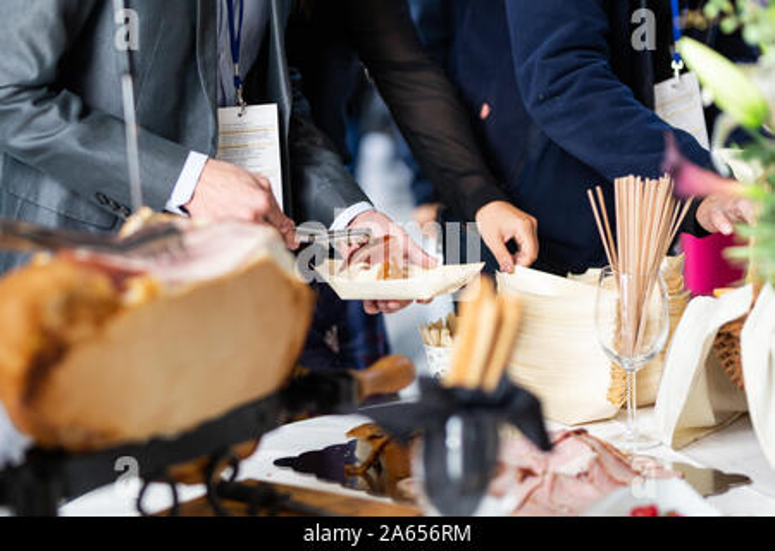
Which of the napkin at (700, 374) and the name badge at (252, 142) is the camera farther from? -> the name badge
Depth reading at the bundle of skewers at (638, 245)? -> around 1.44 meters
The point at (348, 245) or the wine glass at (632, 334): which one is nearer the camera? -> the wine glass at (632, 334)
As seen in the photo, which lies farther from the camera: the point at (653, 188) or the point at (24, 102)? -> the point at (24, 102)
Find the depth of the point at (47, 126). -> around 1.68 meters
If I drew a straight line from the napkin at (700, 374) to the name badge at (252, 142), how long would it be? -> around 0.76 meters
